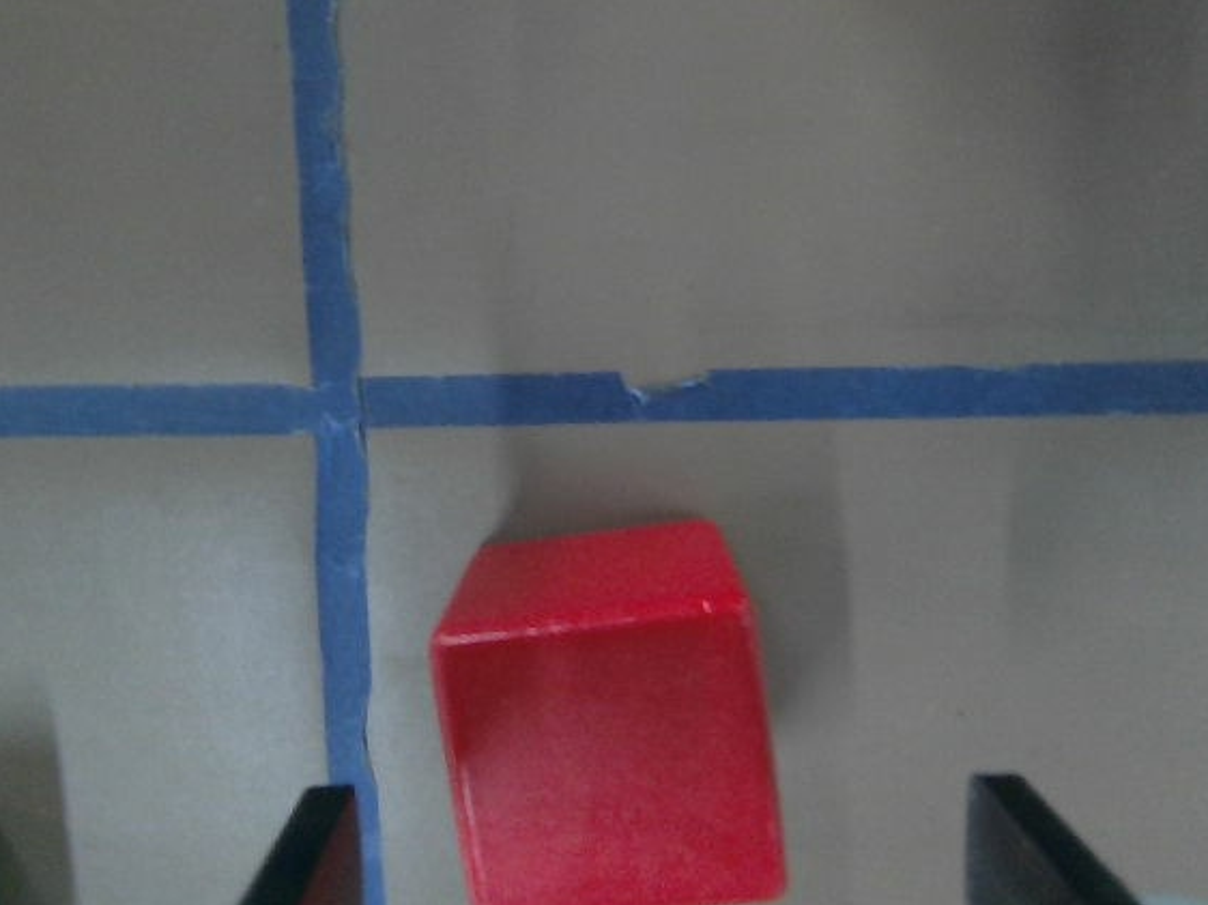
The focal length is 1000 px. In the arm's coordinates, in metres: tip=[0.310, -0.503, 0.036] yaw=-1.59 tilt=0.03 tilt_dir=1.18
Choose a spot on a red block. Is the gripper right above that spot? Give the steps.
Red block: at (600, 688)
Spot straight below the gripper: (656, 800)
Offset right in the picture ≈ -0.008 m
Offset up in the picture ≈ 0.022 m
Picture right, in the arm's axes = (cos(yaw), sin(yaw)) = (cos(-1.59), sin(-1.59)) = (-0.019, -1.000)
Picture up, in the arm's axes = (-sin(yaw), cos(yaw)) = (1.000, -0.019)
Move = offset right · picture right + offset up · picture up = -0.008 · (-0.019, -1.000) + 0.022 · (1.000, -0.019) = (0.022, 0.008) m
Target = tip + move = (0.310, -0.503) + (0.022, 0.008) = (0.332, -0.495) m
Distance to move = √(0.022² + 0.008²) = 0.023 m
Lined up (within 0.02 m)? 0.023 ≥ 0.02, so no
